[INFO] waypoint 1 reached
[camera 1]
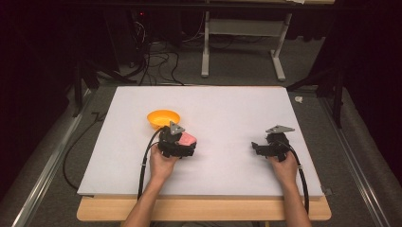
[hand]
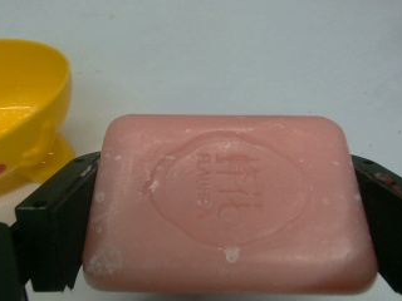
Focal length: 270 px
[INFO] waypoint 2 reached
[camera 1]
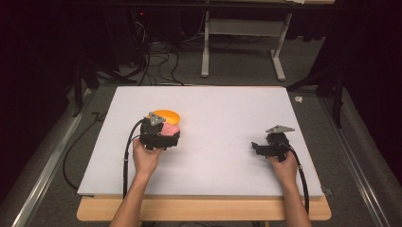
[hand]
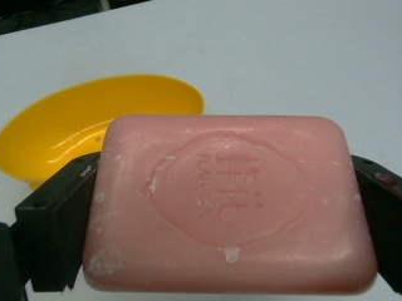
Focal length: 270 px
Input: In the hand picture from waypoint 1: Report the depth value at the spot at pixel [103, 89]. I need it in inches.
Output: 7.6 inches
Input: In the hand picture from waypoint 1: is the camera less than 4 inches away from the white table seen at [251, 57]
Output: No
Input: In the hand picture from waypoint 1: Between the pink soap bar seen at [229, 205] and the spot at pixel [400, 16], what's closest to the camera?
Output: The pink soap bar seen at [229, 205]
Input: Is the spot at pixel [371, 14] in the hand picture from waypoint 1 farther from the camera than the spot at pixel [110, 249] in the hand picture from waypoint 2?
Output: Yes
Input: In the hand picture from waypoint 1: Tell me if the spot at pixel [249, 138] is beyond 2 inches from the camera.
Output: Yes
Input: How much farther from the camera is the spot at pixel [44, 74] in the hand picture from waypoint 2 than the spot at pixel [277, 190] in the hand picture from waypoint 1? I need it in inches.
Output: 7.6 inches
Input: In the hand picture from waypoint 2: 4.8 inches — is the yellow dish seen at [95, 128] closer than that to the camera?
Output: No
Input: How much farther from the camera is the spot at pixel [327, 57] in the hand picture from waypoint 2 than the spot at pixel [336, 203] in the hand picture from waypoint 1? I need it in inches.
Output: 8.6 inches
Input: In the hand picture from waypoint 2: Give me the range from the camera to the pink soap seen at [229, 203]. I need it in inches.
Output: 2.8 inches
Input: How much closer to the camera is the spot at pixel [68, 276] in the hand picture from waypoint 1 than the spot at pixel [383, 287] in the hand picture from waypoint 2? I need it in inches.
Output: 4.1 inches
